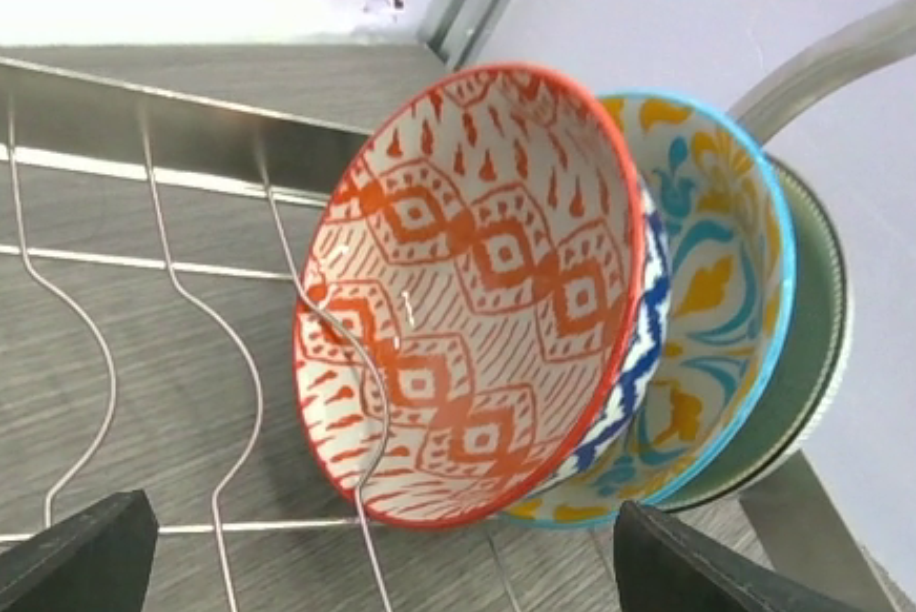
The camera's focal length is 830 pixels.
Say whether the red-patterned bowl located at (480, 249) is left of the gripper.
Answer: Nope.
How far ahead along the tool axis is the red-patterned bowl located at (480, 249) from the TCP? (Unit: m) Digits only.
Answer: 0.115
